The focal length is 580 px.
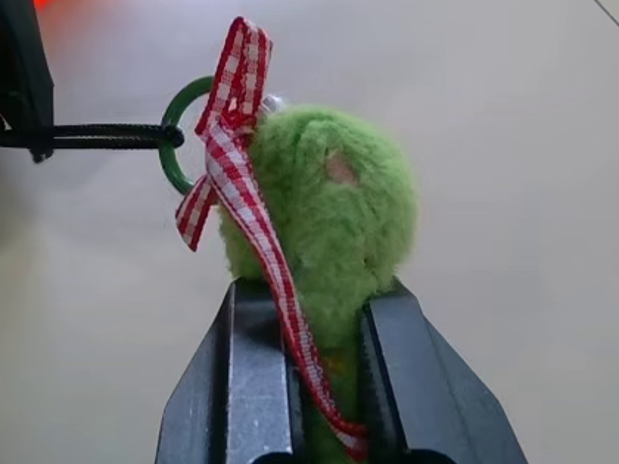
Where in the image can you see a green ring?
(182, 136)

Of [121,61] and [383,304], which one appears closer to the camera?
[383,304]

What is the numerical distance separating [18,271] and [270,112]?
91mm

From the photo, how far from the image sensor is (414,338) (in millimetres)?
75

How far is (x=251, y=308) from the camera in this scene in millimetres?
76

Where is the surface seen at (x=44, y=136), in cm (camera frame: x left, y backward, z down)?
(6.3, -13.5, -2.3)

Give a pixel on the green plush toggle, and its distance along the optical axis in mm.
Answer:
(339, 214), 80 mm

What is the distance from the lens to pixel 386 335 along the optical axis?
0.243 feet

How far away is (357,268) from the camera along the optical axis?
3.12 inches

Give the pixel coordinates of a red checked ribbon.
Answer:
(236,97)

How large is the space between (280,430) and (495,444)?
0.075ft

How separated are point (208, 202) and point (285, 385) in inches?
1.20

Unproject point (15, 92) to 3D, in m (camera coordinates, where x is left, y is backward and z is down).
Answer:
(0.071, -0.136, -0.034)

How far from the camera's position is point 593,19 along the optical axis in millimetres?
277

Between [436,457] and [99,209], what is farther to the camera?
[99,209]

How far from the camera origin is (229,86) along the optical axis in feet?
0.270

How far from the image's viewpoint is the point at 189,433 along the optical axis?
6.1cm

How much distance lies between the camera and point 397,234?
8.2 cm

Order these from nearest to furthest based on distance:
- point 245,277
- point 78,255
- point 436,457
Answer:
point 436,457 → point 245,277 → point 78,255

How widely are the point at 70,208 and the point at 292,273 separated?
0.314 feet
